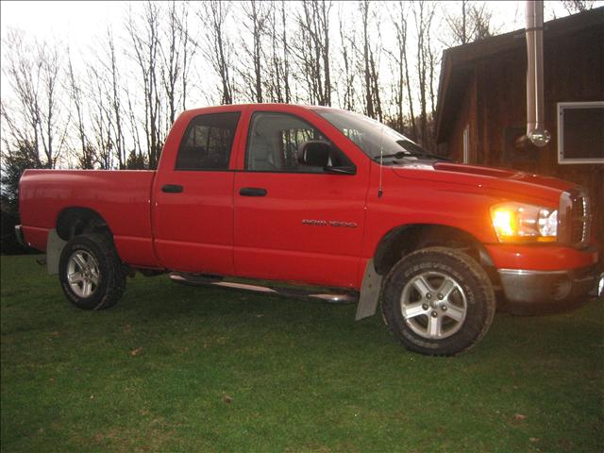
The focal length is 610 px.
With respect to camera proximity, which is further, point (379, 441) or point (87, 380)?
point (87, 380)

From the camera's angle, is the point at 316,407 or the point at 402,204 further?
the point at 402,204

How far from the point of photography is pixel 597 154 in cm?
868

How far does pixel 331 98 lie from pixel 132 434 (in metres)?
7.59

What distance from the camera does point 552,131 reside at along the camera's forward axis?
28.9ft

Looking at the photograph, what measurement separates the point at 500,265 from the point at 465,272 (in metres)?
0.26

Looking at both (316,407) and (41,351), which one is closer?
(316,407)

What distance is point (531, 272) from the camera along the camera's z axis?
439 centimetres

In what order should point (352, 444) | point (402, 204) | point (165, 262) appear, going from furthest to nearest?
point (165, 262)
point (402, 204)
point (352, 444)

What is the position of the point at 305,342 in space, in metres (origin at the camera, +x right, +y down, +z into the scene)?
(0.03, 1.02, 5.36)

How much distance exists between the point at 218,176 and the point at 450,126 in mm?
14642

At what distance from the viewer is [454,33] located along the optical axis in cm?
1608

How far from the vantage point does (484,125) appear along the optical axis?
920cm

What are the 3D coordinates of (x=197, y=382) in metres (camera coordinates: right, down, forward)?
(-0.76, 1.13, 4.40)

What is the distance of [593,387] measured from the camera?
405 cm

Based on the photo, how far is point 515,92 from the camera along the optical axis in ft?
29.5

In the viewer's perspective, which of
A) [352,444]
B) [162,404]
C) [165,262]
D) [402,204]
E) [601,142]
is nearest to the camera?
[352,444]

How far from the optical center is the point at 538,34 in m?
4.84

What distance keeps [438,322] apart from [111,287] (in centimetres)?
375

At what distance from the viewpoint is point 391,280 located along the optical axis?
487 centimetres

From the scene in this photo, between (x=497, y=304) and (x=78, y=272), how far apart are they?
181 inches

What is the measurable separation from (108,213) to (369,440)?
167 inches

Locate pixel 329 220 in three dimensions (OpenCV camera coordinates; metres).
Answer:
(0.23, -0.05, 5.07)
